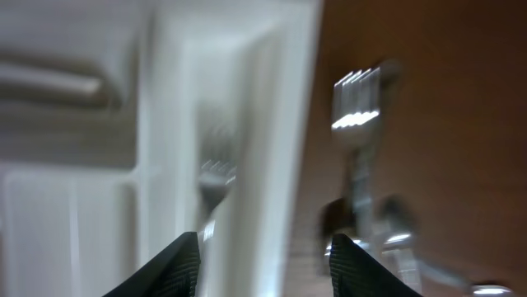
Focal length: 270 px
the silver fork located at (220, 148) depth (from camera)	207mm
